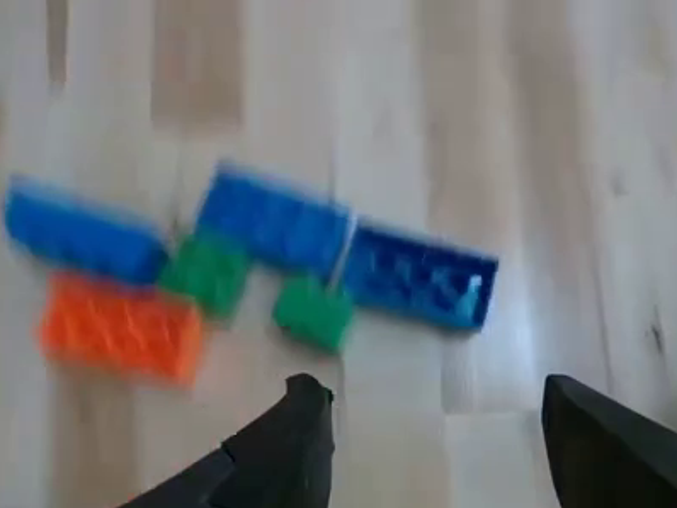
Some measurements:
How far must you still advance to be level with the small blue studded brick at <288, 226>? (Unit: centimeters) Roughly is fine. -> 14
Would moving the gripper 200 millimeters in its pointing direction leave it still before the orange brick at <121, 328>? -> no
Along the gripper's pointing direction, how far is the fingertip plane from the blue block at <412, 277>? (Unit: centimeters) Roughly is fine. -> 13
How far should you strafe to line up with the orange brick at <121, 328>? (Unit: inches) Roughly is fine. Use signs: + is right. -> -5
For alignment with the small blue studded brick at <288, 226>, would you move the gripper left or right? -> left
